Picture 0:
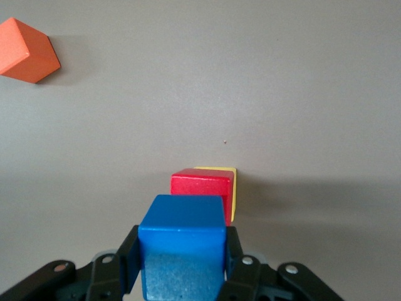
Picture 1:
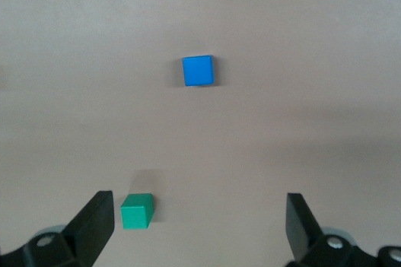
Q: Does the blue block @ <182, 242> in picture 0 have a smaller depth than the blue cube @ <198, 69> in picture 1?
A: Yes.
